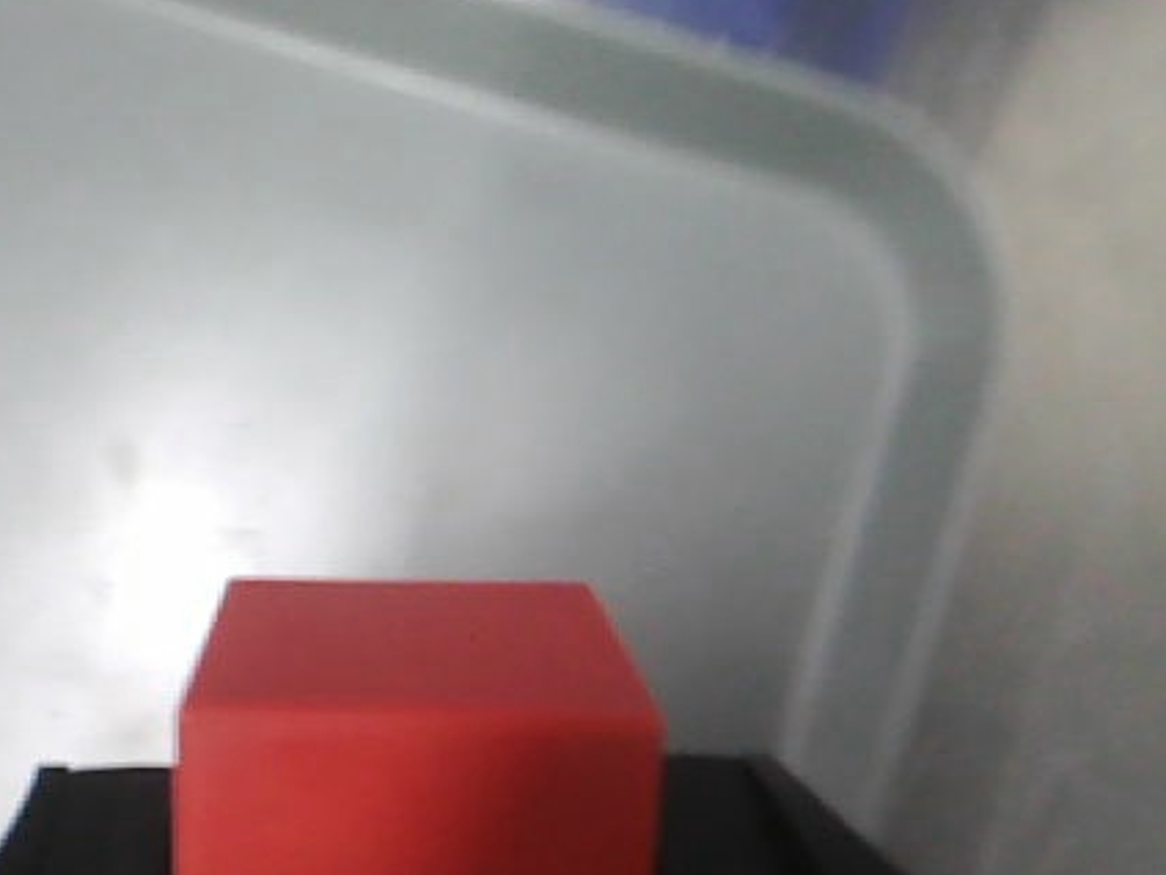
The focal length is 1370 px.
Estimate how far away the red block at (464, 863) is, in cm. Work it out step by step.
Actual span ≈ 3.4 cm
Edges: (176, 860), (649, 866)
Span in pixels = √((649 - 176)² + (866 - 860)²) = 473 px
Depth = focal length × actual span / span in pixels = 1370 × 3.4 / 473 = 9.8 cm
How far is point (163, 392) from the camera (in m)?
0.208
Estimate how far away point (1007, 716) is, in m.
0.201
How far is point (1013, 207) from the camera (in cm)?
20.6
